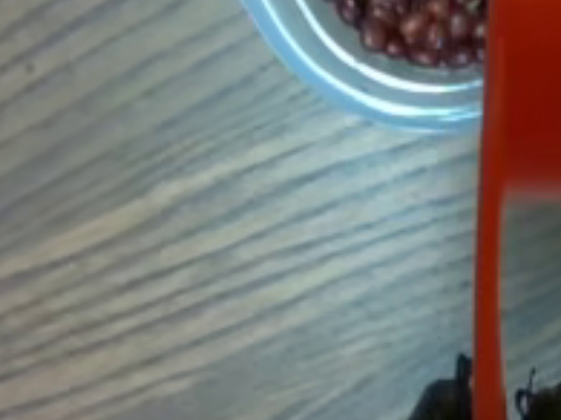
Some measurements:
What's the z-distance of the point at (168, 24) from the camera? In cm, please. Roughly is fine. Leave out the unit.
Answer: 27
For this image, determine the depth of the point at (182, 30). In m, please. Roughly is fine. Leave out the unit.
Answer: 0.27
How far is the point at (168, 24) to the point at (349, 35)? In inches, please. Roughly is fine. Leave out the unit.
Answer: 3
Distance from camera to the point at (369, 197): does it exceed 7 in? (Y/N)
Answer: Y
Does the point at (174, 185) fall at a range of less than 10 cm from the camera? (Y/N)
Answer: N
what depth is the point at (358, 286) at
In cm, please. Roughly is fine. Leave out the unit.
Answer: 27
